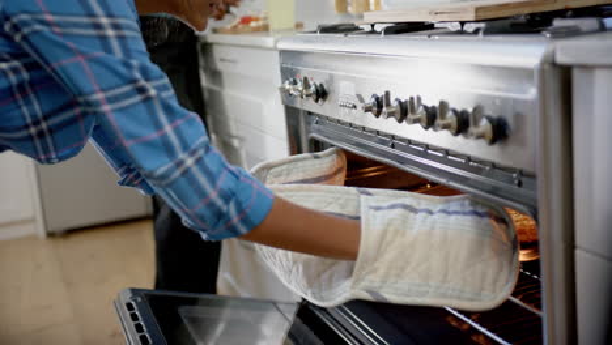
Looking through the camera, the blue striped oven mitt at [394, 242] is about 163 cm away.
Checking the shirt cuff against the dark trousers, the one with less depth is the shirt cuff.
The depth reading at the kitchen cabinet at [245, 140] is 272 cm.
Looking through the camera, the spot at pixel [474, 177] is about 166 cm away.
